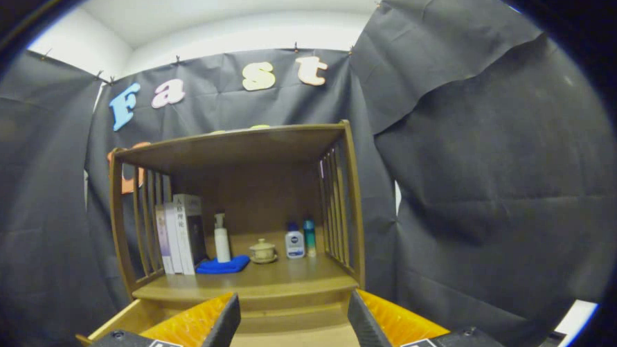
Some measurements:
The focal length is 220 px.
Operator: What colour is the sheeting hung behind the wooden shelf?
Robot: The sheeting behind the shelf is dark grey, close to black.
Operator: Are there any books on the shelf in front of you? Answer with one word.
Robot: Yes
Operator: Quick sanity check: the white pump bottle seen at [221, 237] more than 2000 mm out from the camera?
Robot: No.
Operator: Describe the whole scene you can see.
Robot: I see a wooden shelf unit with slatted sides, holding upright books, a pump bottle, a blue cloth, a small lidded pot and two other bottles. Dark sheeting hangs behind and around it, with colourful cut-out letters fixed near the top. My orange and black gripper fingers reach in from the bottom of the view.
Operator: Depth estimate for the wooden cabinet seen at [236, 154], please. Roughly is fine.
Robot: 601 mm.
